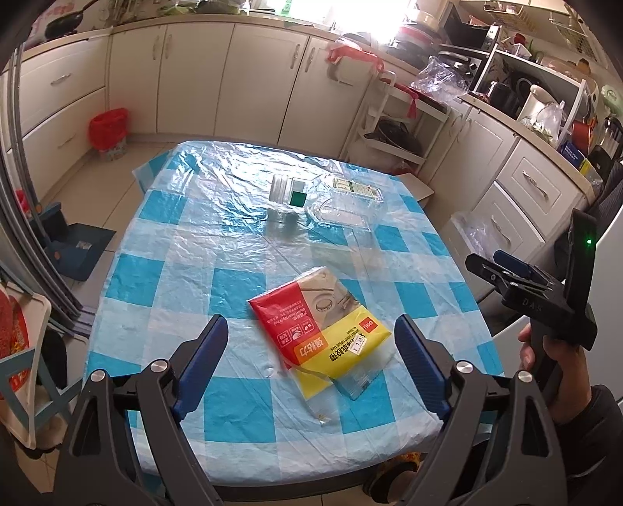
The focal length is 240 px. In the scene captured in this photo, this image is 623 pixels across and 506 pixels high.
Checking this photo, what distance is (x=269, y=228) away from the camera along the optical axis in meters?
0.30

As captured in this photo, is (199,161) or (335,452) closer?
(335,452)

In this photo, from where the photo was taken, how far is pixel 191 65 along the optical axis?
0.81 metres

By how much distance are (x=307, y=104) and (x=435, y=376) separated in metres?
1.29

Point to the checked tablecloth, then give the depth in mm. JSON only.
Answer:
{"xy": [163, 273], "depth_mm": 211}

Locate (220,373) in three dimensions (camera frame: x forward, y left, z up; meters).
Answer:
(0.170, 0.073, -0.098)

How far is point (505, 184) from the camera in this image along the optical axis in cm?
64.3

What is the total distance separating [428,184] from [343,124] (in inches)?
21.83

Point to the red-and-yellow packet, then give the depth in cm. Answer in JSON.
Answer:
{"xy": [319, 323], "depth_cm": 22.1}

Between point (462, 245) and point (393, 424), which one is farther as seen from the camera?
point (462, 245)

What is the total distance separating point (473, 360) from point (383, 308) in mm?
155

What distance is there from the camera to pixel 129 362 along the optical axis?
14.3 cm

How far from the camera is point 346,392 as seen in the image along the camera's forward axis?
18.6 cm

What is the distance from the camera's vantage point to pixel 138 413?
4.65 inches

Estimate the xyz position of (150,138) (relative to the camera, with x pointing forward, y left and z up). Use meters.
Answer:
(1.068, 0.943, 0.680)

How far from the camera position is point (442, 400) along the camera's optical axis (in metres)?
0.06

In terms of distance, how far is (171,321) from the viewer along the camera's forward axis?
18.3cm

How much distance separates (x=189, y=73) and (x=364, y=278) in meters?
1.29

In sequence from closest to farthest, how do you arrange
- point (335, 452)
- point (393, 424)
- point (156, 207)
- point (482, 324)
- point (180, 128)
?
point (335, 452) < point (393, 424) < point (156, 207) < point (482, 324) < point (180, 128)
